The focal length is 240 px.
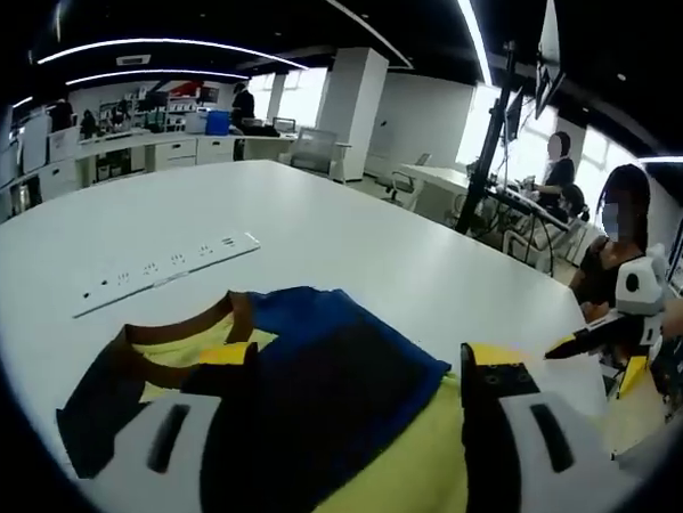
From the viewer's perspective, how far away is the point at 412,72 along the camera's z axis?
3768 mm

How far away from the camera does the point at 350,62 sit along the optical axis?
10.726 ft

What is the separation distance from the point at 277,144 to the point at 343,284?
2.617 meters

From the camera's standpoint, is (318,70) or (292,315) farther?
(318,70)

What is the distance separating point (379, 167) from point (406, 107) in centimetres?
144.7

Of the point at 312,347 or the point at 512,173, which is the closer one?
the point at 312,347

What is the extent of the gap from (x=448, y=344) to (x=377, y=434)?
0.136m

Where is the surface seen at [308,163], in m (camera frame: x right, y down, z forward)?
(-0.379, -1.030, 2.531)

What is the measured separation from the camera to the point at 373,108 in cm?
388.9

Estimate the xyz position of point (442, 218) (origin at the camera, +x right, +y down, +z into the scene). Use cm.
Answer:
(99.9, -37.2, 220.6)

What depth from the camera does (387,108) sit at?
4.361 m

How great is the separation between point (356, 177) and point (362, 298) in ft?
14.774

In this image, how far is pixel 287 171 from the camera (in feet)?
2.618

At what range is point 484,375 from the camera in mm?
74

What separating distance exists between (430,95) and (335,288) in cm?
509.8

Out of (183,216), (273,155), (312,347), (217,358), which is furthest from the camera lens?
(273,155)

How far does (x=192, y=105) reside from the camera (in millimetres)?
4048

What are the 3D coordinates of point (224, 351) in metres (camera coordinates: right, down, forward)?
(-0.053, 0.043, 0.093)

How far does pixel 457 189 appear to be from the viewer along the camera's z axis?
167.3cm

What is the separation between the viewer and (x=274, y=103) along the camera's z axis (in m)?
5.165

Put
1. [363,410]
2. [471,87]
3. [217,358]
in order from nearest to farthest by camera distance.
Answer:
[217,358], [363,410], [471,87]

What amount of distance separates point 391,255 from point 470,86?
16.266ft

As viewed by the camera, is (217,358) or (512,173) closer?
(217,358)
